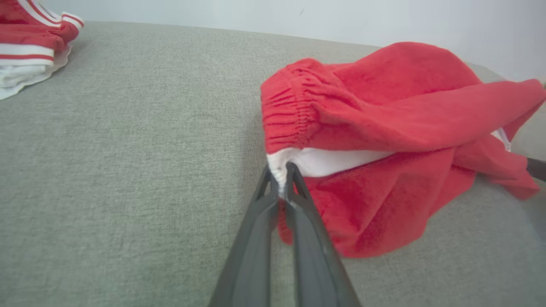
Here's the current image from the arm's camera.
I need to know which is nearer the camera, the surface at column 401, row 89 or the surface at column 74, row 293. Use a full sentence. Between the surface at column 401, row 89 and the surface at column 74, row 293, the lens is nearest to the surface at column 74, row 293.
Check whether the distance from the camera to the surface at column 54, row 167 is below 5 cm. No
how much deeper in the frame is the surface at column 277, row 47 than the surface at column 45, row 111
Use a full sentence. Along the optical axis, the surface at column 277, row 47 is offset behind the surface at column 45, row 111 by 13.4 cm.
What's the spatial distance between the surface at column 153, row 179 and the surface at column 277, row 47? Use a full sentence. The surface at column 277, row 47 lies at a distance from the surface at column 153, row 179 of about 23.9 cm.
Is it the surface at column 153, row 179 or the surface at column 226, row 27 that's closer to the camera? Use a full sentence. Of the surface at column 153, row 179 and the surface at column 226, row 27, nearest the camera position is the surface at column 153, row 179.
